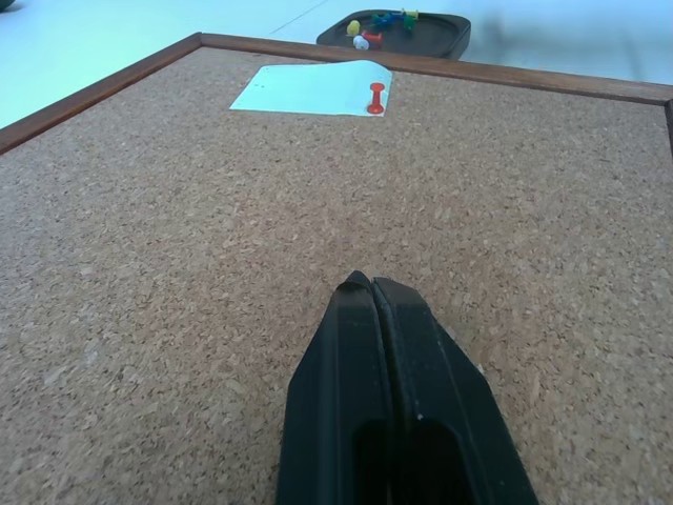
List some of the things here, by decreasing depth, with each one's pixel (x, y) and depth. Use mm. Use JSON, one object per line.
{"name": "green push pin", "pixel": [409, 21], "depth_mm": 278}
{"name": "yellow push pin", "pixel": [353, 27], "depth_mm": 270}
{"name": "black tray", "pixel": [433, 35], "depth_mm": 263}
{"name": "white push pin", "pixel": [360, 42], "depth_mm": 249}
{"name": "white paper", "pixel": [333, 88], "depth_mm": 207}
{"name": "red push pin", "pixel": [375, 107], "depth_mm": 190}
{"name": "cork board", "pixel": [170, 257], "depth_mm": 127}

